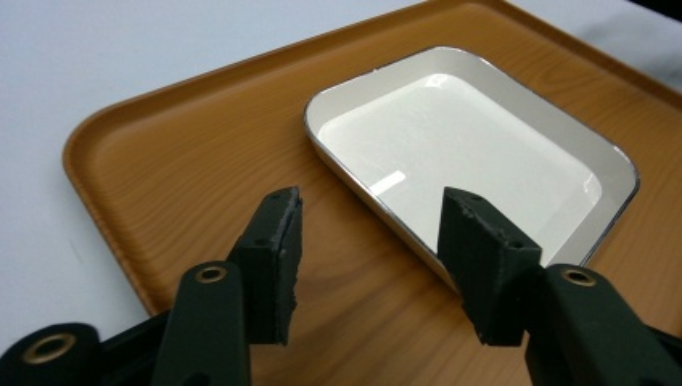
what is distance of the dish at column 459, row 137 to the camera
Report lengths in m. 0.225m, roughly.
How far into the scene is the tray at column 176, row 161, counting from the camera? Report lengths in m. Looks like 0.183m.
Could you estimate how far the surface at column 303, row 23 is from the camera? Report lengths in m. The surface at column 303, row 23 sits about 0.293m away.
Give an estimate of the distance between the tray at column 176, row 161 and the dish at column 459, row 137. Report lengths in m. They're about 0.169m apart.
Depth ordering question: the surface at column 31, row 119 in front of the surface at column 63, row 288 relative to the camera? no
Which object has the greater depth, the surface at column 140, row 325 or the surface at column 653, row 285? That's the surface at column 653, row 285.
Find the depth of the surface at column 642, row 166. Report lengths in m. The surface at column 642, row 166 sits about 0.234m away.
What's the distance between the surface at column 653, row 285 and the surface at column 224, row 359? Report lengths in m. 0.219m or so.
